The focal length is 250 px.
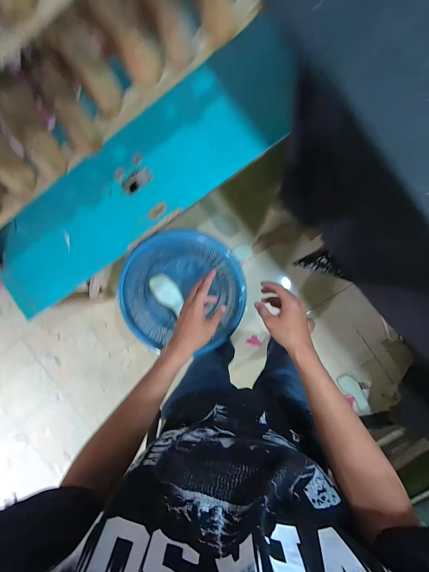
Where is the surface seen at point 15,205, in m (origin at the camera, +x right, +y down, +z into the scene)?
(-0.417, -0.167, 0.525)

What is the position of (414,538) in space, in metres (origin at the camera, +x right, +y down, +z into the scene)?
(0.204, 0.260, 0.248)

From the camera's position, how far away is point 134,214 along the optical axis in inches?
31.09

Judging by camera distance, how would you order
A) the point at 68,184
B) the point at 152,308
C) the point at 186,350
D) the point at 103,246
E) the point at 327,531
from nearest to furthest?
the point at 327,531 < the point at 186,350 < the point at 68,184 < the point at 103,246 < the point at 152,308

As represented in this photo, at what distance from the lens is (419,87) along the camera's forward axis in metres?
0.42

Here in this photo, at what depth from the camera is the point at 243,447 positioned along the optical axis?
12.65 inches

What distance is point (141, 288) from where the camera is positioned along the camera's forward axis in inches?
34.58

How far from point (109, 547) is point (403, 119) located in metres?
0.68

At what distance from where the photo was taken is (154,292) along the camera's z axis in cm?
92.9

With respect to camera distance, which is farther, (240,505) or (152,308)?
(152,308)

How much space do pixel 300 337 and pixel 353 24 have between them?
501 millimetres

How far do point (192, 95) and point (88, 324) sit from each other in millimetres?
1223

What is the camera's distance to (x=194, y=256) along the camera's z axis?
937 mm

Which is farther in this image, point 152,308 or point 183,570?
point 152,308

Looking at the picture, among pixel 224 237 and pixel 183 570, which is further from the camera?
pixel 224 237

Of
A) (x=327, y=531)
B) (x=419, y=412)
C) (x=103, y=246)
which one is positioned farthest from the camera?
(x=419, y=412)

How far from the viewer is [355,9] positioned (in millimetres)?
423

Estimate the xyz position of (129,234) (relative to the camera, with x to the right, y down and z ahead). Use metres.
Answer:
(-0.273, -0.160, 0.809)

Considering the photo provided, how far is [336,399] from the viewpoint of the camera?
389 mm

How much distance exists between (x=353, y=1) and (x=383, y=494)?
71.2cm

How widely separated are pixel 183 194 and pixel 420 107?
1.826 feet

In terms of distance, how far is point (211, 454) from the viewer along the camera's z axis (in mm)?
305

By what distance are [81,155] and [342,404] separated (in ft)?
2.05
